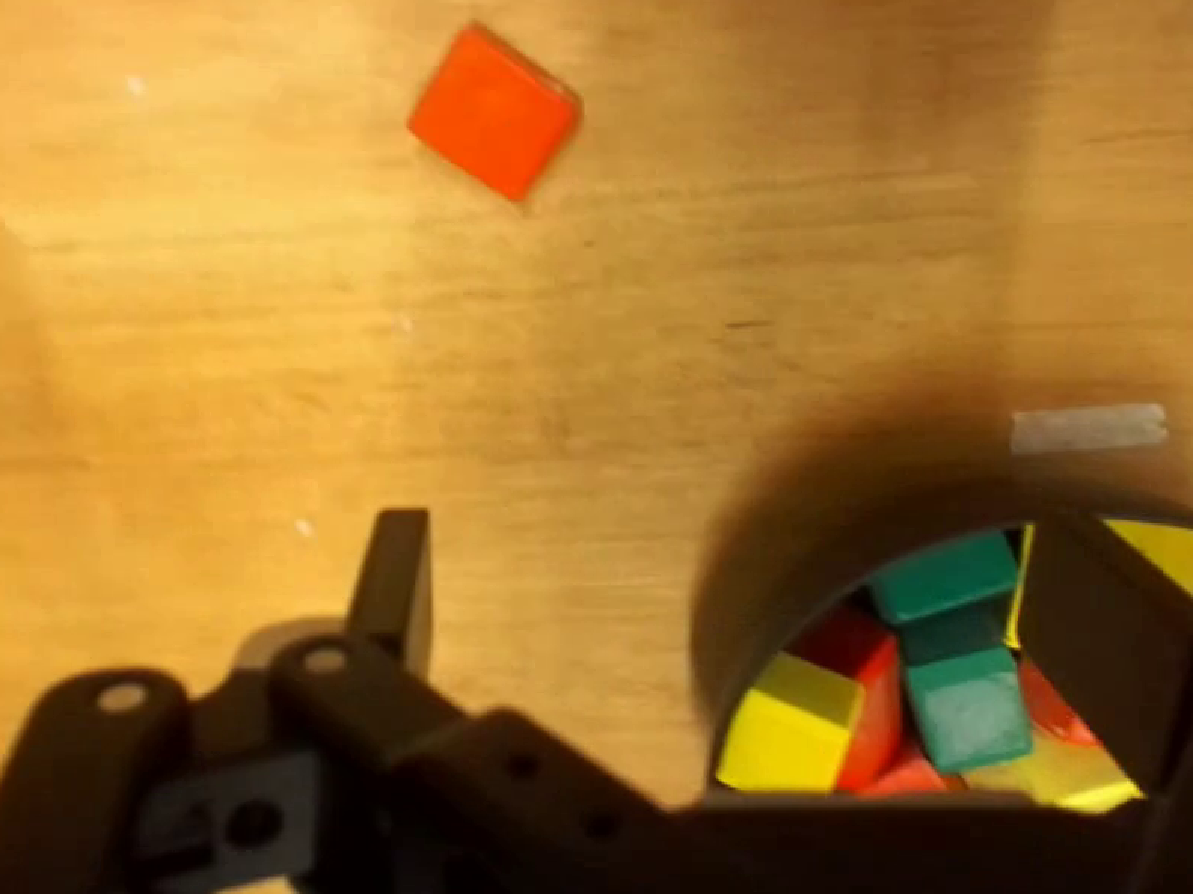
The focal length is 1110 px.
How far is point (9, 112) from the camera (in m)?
0.29
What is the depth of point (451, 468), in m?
0.32
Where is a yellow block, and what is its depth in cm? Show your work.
Location: (786, 743)
Edge pixels: (736, 713), (846, 749)
Span in pixels = sqrt((846 - 736)^2 + (749 - 713)^2) = 116 px
Actual span ≈ 2.8 cm
Depth = focal length * actual span / span in pixels = 1110 * 2.8 / 116 = 26.8 cm
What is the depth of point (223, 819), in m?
0.11
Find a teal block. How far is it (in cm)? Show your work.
Location: (967, 703)
Edge pixels: (917, 724), (1021, 698)
Span in pixels = sqrt((1021 - 917)^2 + (724 - 698)^2) = 107 px
Actual span ≈ 2.7 cm
Depth = focal length * actual span / span in pixels = 1110 * 2.7 / 107 = 28.0 cm
